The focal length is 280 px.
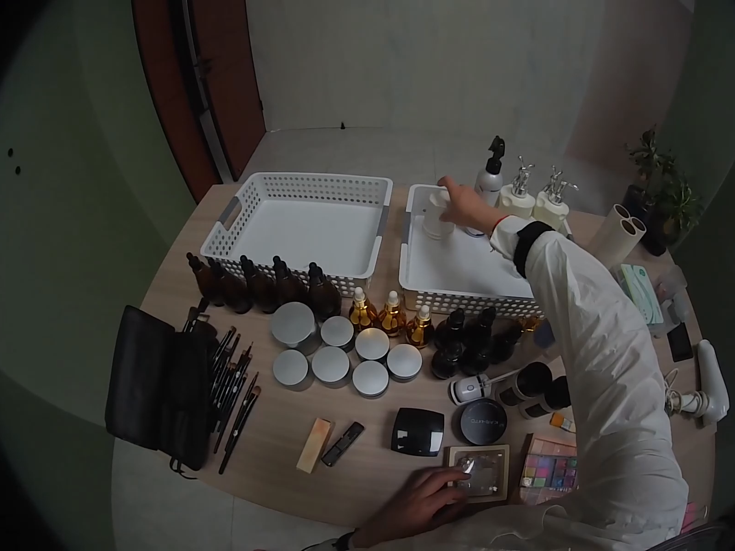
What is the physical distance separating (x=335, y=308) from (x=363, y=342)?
79 millimetres

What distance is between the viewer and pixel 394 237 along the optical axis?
1.836 feet

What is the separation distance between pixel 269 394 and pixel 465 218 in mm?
404

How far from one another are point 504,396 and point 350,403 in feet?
0.73

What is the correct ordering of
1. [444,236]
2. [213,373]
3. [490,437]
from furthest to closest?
[444,236], [213,373], [490,437]

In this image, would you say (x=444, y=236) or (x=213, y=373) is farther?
(x=444, y=236)

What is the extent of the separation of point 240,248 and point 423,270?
0.40 m

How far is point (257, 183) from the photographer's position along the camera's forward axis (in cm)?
60.8

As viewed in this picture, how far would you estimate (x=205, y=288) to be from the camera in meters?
0.44

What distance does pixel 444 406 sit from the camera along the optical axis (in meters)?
0.38

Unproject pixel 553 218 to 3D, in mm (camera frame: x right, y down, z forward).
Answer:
(352, -107, 446)

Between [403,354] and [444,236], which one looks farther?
[444,236]

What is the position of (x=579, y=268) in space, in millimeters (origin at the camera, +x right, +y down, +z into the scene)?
(214, -5, 228)

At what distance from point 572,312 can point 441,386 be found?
23.7 cm

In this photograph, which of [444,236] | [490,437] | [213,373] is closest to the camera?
[490,437]

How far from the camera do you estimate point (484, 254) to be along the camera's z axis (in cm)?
52.6

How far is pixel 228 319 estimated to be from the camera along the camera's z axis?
0.47m

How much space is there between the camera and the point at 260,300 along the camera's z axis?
46.3 cm

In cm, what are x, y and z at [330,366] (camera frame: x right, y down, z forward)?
(-5.3, 12.7, 38.1)

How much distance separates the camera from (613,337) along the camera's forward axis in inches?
6.78

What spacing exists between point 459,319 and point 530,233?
148mm

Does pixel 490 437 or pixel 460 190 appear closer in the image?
pixel 490 437

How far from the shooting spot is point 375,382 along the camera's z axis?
1.218ft
